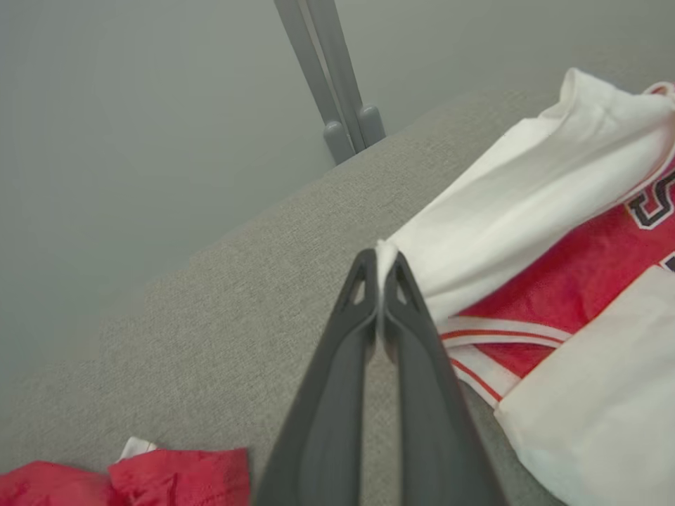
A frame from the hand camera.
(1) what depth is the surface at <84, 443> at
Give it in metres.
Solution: 0.238 m
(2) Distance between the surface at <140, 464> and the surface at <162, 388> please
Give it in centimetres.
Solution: 7.2 cm
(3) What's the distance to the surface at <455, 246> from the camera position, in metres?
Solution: 0.134 m
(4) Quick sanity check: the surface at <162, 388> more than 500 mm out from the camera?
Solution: no
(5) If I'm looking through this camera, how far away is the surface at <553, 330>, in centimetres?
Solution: 17.5 cm
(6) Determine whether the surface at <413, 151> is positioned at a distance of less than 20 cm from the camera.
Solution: no
